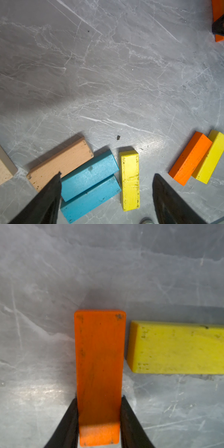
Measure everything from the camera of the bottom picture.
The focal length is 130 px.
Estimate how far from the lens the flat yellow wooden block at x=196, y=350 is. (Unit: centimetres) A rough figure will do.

Around 8 centimetres.

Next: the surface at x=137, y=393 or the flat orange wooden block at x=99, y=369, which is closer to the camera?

Going with the flat orange wooden block at x=99, y=369.

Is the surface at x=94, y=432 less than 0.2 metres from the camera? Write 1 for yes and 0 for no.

1

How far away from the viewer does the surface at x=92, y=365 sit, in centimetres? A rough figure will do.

Estimated at 8 centimetres.

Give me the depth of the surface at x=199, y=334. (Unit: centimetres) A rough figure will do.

It's 8 centimetres away.

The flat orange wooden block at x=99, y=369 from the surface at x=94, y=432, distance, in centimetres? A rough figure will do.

About 4 centimetres apart.

